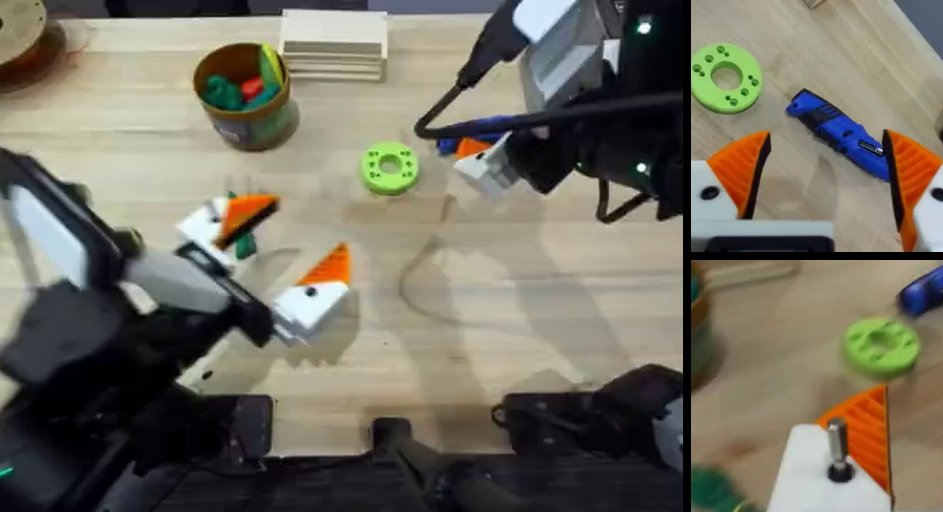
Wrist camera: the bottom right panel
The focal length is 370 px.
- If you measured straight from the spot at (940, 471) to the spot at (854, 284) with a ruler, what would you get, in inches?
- Approximately 12.3 in
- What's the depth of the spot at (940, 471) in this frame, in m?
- Approximately 0.335 m
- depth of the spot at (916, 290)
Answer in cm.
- Approximately 47.0 cm
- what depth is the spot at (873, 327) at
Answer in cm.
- Approximately 43.8 cm
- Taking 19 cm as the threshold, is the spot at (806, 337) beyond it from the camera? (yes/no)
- Yes
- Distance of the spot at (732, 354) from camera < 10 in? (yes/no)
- No
